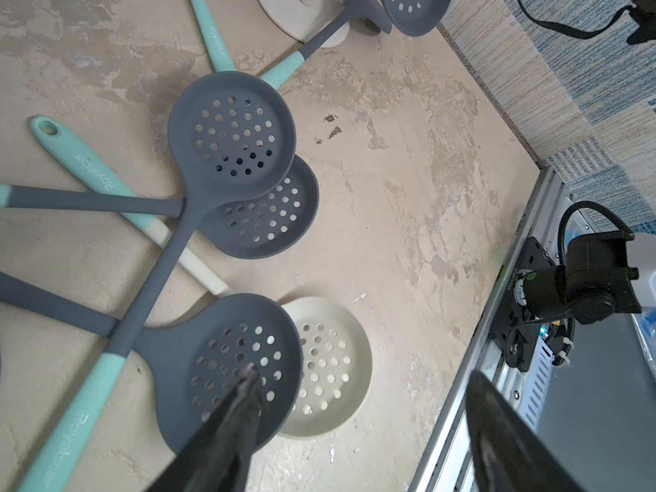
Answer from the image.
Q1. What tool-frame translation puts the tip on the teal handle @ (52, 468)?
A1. It's 180 mm to the left, 130 mm down and 42 mm forward.

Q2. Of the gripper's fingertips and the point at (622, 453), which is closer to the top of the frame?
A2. The gripper's fingertips are closer to the top edge than the point at (622, 453).

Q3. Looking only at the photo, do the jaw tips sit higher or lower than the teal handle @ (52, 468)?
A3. In the photo, the jaw tips appear higher than the teal handle @ (52, 468).

